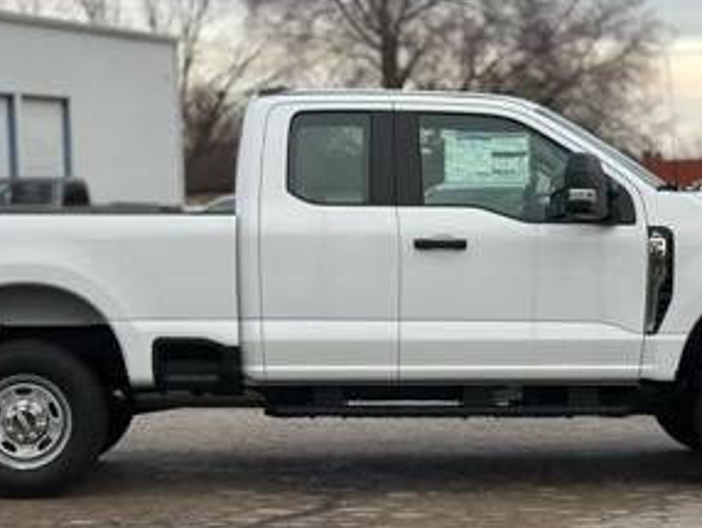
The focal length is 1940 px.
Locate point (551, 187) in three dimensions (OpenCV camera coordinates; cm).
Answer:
(104, -39, 1009)

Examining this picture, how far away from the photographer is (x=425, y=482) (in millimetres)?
10743

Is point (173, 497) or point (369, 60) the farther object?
point (369, 60)

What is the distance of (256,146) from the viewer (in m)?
10.2

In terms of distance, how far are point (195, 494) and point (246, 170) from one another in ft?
5.77

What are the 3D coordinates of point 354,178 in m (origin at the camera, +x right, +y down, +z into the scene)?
(0.02, -0.45, 10.16)

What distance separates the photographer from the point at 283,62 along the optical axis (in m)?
73.9

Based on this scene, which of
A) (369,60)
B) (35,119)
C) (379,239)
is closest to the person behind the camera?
(379,239)

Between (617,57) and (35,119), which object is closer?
(35,119)

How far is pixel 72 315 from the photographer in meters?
10.2

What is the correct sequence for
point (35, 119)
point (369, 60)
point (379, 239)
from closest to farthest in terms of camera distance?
point (379, 239)
point (35, 119)
point (369, 60)

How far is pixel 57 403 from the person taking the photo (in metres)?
10.2

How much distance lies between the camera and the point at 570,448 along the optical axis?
1209 cm

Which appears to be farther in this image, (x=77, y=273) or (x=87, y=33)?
(x=87, y=33)

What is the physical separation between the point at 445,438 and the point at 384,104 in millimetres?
3128

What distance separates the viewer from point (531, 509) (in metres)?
9.79

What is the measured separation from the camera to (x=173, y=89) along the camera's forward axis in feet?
198

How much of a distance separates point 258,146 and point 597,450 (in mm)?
3186

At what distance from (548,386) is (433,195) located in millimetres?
1166

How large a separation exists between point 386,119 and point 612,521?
243 centimetres

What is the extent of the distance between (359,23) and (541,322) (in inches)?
2467

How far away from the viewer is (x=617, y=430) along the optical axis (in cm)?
1285

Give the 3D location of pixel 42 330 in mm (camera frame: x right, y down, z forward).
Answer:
(-1642, 354, 10373)
